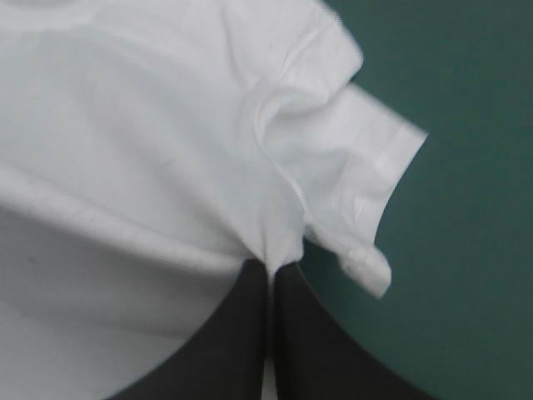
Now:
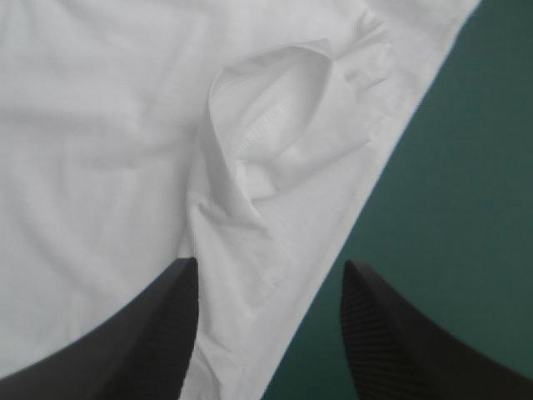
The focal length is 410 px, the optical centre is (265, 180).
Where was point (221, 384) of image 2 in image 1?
out of view
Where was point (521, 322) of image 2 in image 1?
out of view
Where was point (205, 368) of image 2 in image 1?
out of view
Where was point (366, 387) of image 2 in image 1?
on the gripper
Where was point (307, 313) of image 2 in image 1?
out of view
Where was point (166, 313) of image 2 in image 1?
on the gripper
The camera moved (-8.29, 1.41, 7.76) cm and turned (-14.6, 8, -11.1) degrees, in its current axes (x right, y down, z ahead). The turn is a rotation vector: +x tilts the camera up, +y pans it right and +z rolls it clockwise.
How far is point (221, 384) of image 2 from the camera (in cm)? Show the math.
In image 1: out of view, so can't triangulate
Depth by eye ~ 26.6 cm
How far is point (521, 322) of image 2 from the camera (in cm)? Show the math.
In image 1: out of view, so can't triangulate
Depth by eye ~ 26.9 cm
